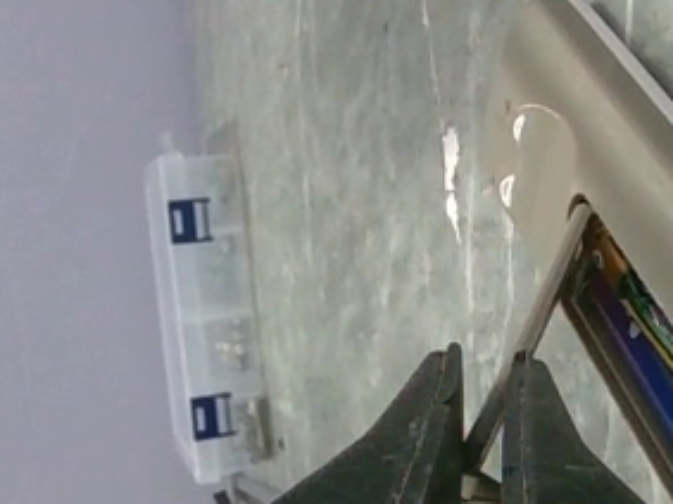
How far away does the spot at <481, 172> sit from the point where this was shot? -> 279 millimetres.
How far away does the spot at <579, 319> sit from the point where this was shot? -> 188 millimetres.
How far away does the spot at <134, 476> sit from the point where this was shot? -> 782 millimetres.
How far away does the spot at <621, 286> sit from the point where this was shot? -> 169 millimetres.
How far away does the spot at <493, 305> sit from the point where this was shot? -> 279 millimetres.
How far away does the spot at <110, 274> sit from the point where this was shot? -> 796 millimetres.
